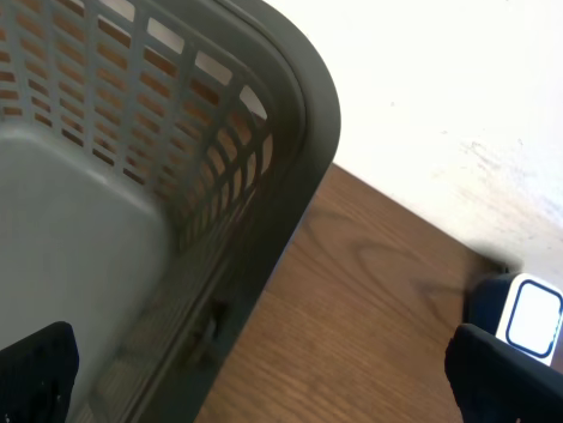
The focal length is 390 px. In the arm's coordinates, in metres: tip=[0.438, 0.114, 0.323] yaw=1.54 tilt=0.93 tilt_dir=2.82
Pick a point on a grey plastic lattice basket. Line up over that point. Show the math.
Grey plastic lattice basket: at (291, 100)
Spot straight below the gripper: (201, 357)
Gap right in the picture ≈ 0.040 m
Gap up in the picture ≈ 0.130 m
Picture right, in the arm's axes = (cos(yaw), sin(yaw)) = (cos(1.54), sin(1.54)) = (0.031, 1.000)
Picture up, in the arm's axes = (-sin(yaw), cos(yaw)) = (-1.000, 0.031)
Move = gap right × picture right + gap up × picture up = 0.040 × (0.031, 1.000) + 0.130 × (-1.000, 0.031) = (-0.129, 0.044) m
Goal = tip + move = (0.438, 0.114) + (-0.129, 0.044) = (0.309, 0.158) m
Length of the move = √((-0.129)² + 0.044²) = 0.136 m
Already lined up (within 0.02 m)? 0.136 ≥ 0.02, so no
